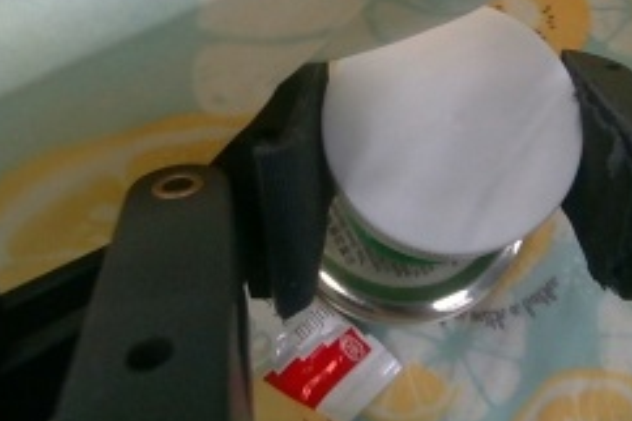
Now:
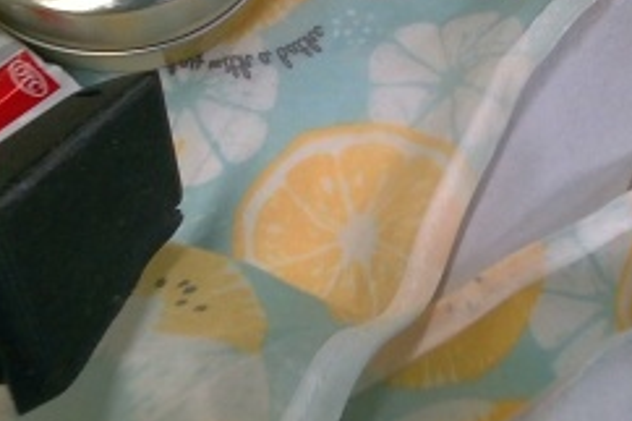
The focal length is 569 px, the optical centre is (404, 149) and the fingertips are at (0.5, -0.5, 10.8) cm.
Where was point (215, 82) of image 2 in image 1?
[478, 334]
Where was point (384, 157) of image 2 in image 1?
[614, 404]
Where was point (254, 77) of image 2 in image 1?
[507, 327]
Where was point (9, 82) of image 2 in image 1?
[339, 351]
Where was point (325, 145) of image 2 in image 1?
[565, 387]
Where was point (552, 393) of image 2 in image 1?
out of view
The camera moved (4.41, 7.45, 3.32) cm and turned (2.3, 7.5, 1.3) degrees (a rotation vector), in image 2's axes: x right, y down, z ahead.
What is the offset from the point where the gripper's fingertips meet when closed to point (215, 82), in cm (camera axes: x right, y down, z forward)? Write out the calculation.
In image 1: (478, 334)
Lens distortion: small
Without the rotation = (478, 334) rotated by (-2.3, -7.5, -1.3) degrees = (408, 357)
Shift in y = 357 − 82 = 275 px
Pixels from centre = 357 − 149 = 208 px
Depth = (focal length × move down − pixels from centre × move ahead) / shift = (569 × 7.45 − 208 × 3.32) / 275 = (4239.05 − 690.56) / 275 = 3548.49 / 275 = 12.9 cm
Right of the camera = (x − centre x) × depth / focal length = (215 − 404) × 12.9 / 569 = -4.3 cm
Down from the camera = (y − centre y) × depth / focal length = (82 − 149) × 12.9 / 569 = -1.5 cm
Offset = (right, down, depth) − fingertips = (-4.3, -1.5, 12.9) − (0.5, -0.5, 10.8) = (-4.8, -1.0, 2.1) cm
Between the fingers? no
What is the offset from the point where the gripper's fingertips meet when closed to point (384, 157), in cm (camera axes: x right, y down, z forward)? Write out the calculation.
In image 1: (614, 404)
Lens distortion: small
Without the rotation = (614, 404) rotated by (-2.3, -7.5, -1.3) degrees = (542, 417)
Shift in y = 417 − 157 = 260 px
Pixels from centre = 417 − 149 = 268 px
Depth = (focal length × move down − pixels from centre × move ahead) / shift = (569 × 7.45 − 268 × 3.32) / 260 = (4239.05 − 889.76) / 260 = 3349.29 / 260 = 12.9 cm
Right of the camera = (x − centre x) × depth / focal length = (384 − 404) × 12.9 / 569 = -0.5 cm
Down from the camera = (y − centre y) × depth / focal length = (157 − 149) × 12.9 / 569 = 0.2 cm
Offset = (right, down, depth) − fingertips = (-0.5, 0.2, 12.9) − (0.5, -0.5, 10.8) = (-1.0, 0.7, 2.1) cm
Between the fingers? no
